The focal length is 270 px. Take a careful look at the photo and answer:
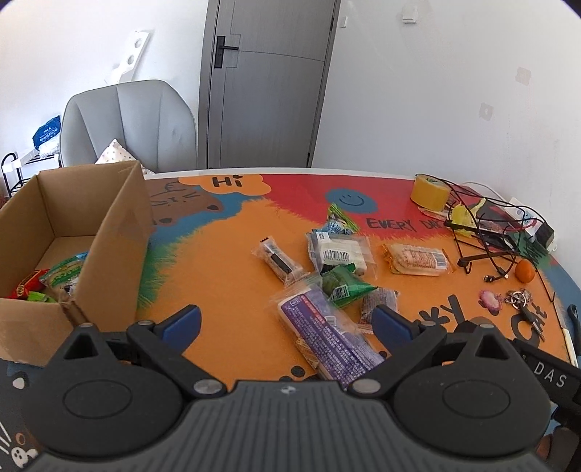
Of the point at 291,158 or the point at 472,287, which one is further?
the point at 291,158

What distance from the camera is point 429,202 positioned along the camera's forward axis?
18.84 inches

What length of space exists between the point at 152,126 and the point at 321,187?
64.8 cm

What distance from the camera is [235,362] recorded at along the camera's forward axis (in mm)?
204

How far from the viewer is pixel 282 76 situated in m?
1.605

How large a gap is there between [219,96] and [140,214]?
167.2 cm

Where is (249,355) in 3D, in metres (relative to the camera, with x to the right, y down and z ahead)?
(-0.032, 0.094, 0.212)

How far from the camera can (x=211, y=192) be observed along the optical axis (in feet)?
1.395

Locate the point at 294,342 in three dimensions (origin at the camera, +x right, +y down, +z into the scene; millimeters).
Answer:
(7, 87, 228)

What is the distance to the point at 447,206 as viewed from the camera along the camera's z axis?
51.0cm

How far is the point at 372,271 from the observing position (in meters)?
0.295

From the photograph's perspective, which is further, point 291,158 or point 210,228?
point 291,158

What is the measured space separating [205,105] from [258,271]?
66.60 inches

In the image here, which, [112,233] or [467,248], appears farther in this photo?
[467,248]

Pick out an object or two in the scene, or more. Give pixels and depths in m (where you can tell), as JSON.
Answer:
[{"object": "table", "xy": [225, 280], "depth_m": 0.278}, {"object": "cardboard box", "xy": [116, 247], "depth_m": 0.178}, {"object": "long purple packet", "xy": [329, 338], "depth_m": 0.200}, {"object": "green pouch", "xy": [343, 285], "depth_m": 0.247}, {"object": "wafer pack", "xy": [416, 259], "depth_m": 0.311}, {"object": "clear-wrapped white bar", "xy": [338, 251]}]

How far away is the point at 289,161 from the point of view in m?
2.044

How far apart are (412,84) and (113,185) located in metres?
1.176

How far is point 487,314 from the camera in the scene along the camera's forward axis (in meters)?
0.276
